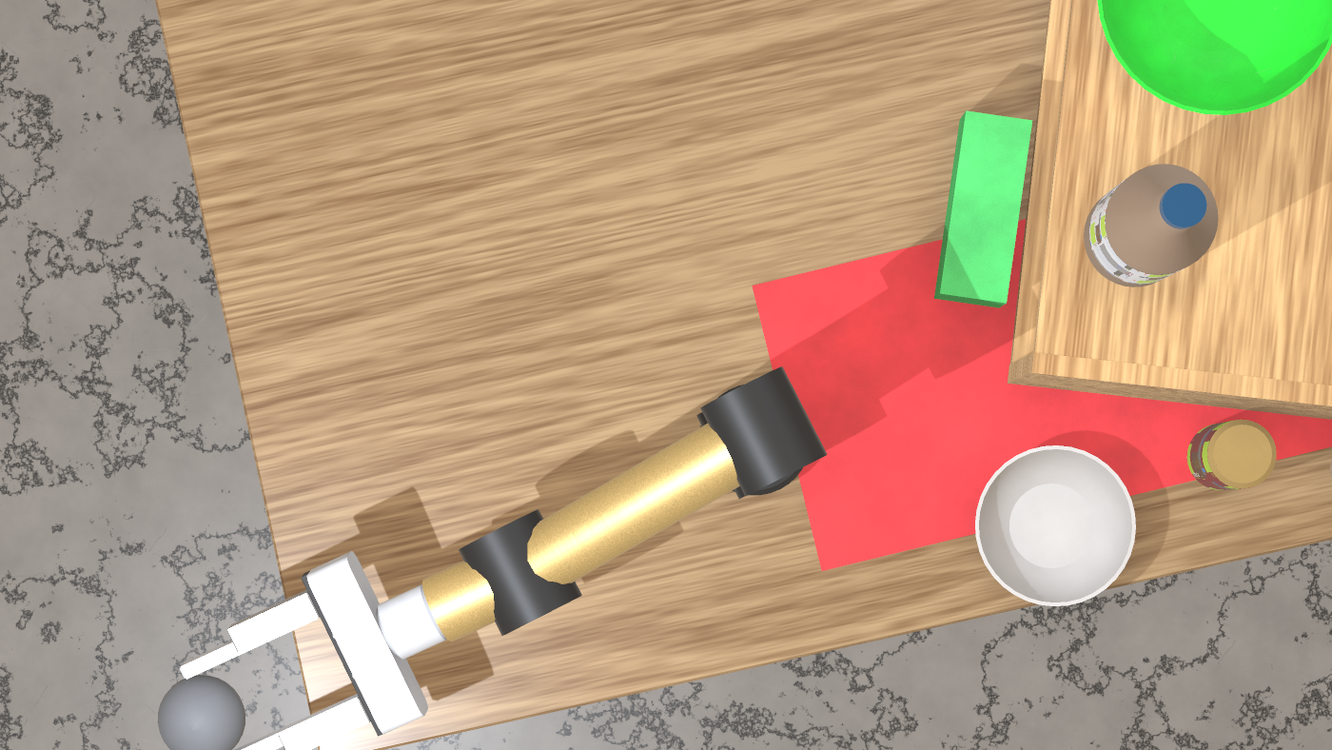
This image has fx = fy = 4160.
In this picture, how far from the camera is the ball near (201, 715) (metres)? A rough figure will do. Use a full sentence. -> The camera sees the ball near (201, 715) at a depth of 3.1 m.
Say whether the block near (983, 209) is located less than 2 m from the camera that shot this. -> No
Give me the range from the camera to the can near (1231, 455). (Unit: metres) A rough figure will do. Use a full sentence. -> The can near (1231, 455) sits 3.2 m from the camera.
